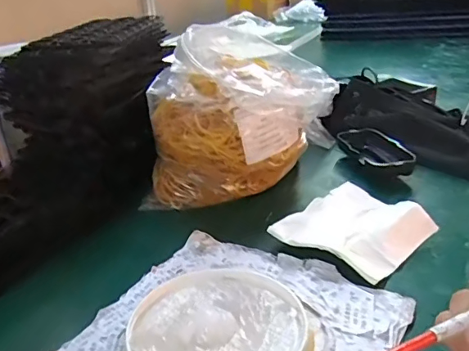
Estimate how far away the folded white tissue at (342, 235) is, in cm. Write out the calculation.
Edges: (266, 230), (438, 227)
Real size ≈ 15.3 cm
Size in the image = √((438 − 266)² + (230 − 227)²) = 172 px
Focal length ≈ 470 px
Distance = focal length × real size / size in the image = 470 × 15.3 / 172 = 41.8 cm
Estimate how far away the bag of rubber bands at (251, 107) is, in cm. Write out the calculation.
Edges: (238, 14), (238, 199)
Real size ≈ 20.0 cm
Size in the image = 199 − 14 = 185 px
Distance = focal length × real size / size in the image = 470 × 20.0 / 185 = 50.8 cm
